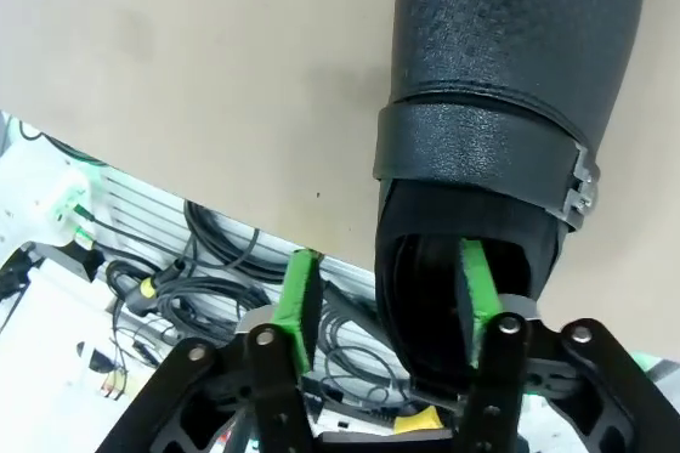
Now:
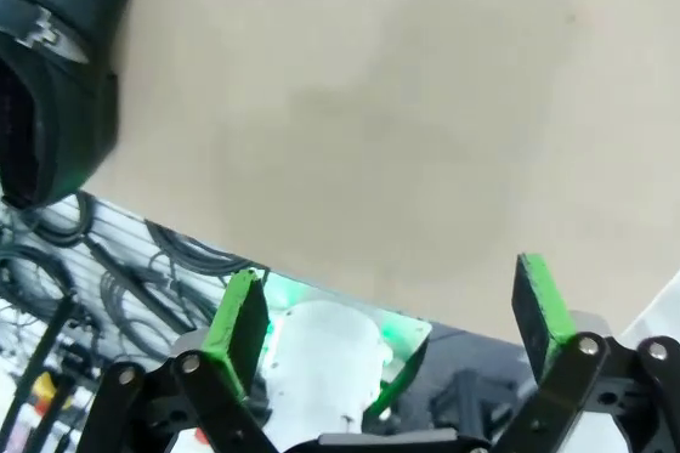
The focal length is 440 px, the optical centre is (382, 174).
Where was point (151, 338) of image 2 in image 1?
[365, 361]
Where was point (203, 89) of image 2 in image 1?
[658, 201]
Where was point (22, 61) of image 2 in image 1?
[551, 244]
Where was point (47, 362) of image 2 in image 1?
hidden
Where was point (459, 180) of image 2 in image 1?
out of view
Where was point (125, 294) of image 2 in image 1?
[346, 324]
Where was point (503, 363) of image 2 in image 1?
hidden
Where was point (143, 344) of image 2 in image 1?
[352, 366]
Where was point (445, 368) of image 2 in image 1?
hidden
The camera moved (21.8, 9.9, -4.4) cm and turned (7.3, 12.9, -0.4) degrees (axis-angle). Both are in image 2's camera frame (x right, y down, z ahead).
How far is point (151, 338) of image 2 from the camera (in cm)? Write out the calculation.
Same point in image 1: (365, 361)
Lens distortion: too large to triangulate
Estimated depth ~ 63.2 cm
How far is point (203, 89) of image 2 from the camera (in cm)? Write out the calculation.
Same point in image 1: (658, 201)
Lens distortion: too large to triangulate
Estimated depth ~ 27.2 cm
